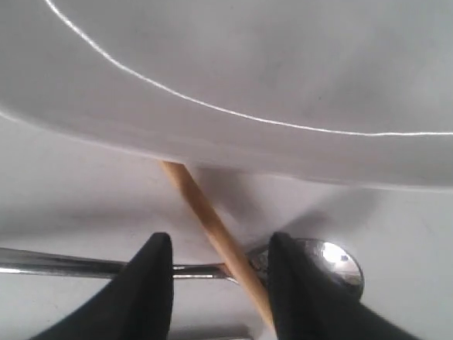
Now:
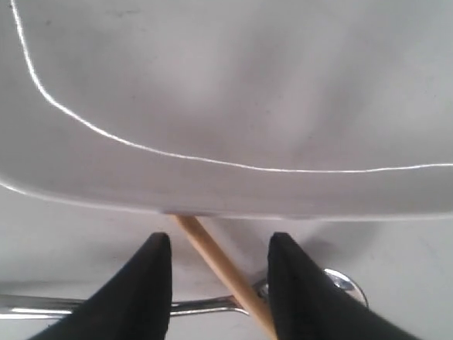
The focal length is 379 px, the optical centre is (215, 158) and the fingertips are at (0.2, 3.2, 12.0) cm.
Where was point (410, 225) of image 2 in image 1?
[411, 197]
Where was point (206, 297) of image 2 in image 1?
[196, 262]
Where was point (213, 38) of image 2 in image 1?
out of view
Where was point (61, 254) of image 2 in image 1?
[50, 204]
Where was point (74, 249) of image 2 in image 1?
[64, 199]
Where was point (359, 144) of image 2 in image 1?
[369, 109]
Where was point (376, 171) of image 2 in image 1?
[380, 136]
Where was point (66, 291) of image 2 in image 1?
[53, 243]
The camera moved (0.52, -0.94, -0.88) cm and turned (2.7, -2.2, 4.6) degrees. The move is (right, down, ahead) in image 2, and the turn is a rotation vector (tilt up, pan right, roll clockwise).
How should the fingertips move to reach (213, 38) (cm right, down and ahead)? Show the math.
Same point in image 1: out of view, so can't triangulate
Estimated depth ~ 14.9 cm
Right of the camera = (x - centre x) * depth / focal length = (213 - 215) * 14.9 / 379 = -0.1 cm
Down from the camera = (y - centre y) * depth / focal length = (38 - 158) * 14.9 / 379 = -4.7 cm
Offset = (right, down, depth) - fingertips = (-0.1, -4.7, 14.9) - (0.2, 3.2, 12.0) = (-0.3, -7.9, 2.9) cm
Between the fingers? no
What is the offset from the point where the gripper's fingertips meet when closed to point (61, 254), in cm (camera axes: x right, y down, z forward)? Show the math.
Same point in image 1: (50, 204)
Lens distortion: small
With the camera's turn undone = (50, 204) rotated by (-2.7, 2.2, -4.6) degrees = (71, 234)
Disparity in y = 234 - 254 = -20 px
Pixels from centre = 234 - 158 = 76 px
Depth = (focal length * move down - pixels from centre * move ahead) / disparity = (379 * (-0.94) - 76 * (-0.88)) / (-20) = (-356.26 - (-66.88)) / (-20) = -289.38 / (-20) = 14.5 cm
Right of the camera = (x - centre x) * depth / focal length = (61 - 215) * 14.5 / 379 = -5.9 cm
Down from the camera = (y - centre y) * depth / focal length = (254 - 158) * 14.5 / 379 = 3.7 cm
Offset = (right, down, depth) - fingertips = (-5.9, 3.7, 14.5) - (0.2, 3.2, 12.0) = (-6.1, 0.5, 2.5) cm
Between the fingers? no
